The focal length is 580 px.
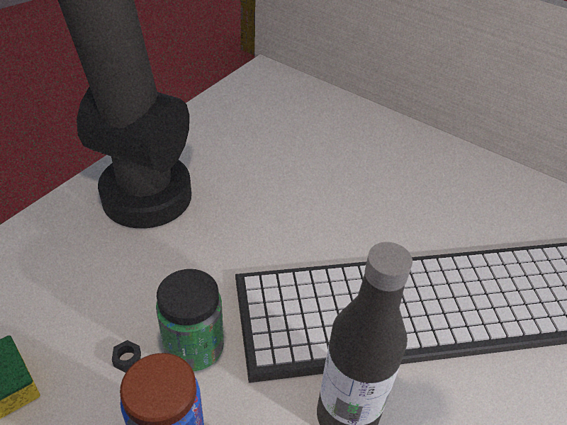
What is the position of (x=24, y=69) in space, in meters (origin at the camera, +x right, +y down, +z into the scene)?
(-1.149, -0.637, 2.565)

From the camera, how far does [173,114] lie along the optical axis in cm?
64.4

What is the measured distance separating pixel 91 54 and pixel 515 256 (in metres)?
0.520

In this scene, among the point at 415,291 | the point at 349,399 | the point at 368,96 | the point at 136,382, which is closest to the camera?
the point at 136,382

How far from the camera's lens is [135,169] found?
670mm

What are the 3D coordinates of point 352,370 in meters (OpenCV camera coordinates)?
(0.053, 0.122, 0.446)

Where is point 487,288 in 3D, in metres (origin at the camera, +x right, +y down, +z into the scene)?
(0.229, 0.086, 0.649)

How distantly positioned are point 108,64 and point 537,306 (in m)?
0.516

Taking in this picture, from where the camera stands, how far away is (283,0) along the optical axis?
3.015 ft

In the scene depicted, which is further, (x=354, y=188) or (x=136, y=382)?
(x=354, y=188)

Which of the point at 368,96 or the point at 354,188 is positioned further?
the point at 368,96

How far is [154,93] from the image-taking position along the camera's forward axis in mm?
624

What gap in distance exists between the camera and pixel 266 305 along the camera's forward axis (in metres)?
0.619

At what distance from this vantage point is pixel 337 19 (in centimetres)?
87.9

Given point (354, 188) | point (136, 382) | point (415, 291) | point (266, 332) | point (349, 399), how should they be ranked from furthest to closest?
point (354, 188), point (415, 291), point (266, 332), point (349, 399), point (136, 382)

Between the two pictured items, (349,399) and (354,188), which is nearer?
(349,399)

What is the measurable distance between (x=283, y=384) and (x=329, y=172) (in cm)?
32.7

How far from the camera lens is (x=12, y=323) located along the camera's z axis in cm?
60.9

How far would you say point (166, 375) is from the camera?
44.1cm

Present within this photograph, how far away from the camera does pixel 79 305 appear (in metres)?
0.628

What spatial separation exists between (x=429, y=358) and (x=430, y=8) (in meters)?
0.467

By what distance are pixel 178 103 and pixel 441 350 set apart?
1.273 feet

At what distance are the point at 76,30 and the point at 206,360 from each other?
333mm
